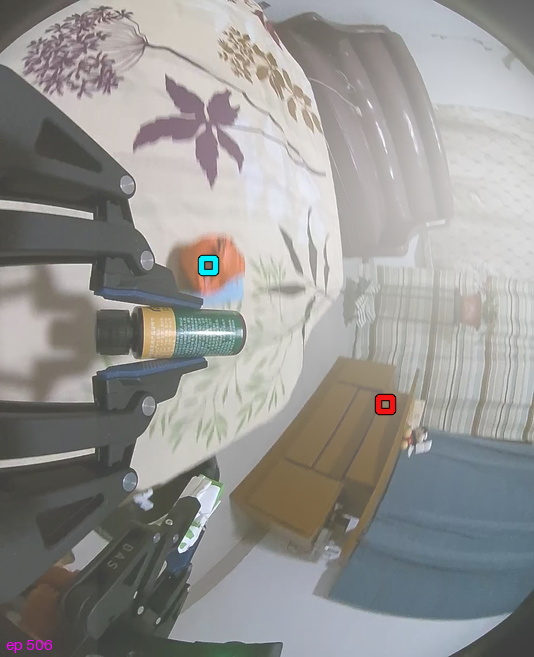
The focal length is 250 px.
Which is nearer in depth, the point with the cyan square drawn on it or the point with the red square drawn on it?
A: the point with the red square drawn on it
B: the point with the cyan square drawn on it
B
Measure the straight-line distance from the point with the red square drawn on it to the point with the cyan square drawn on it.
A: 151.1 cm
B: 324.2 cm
A
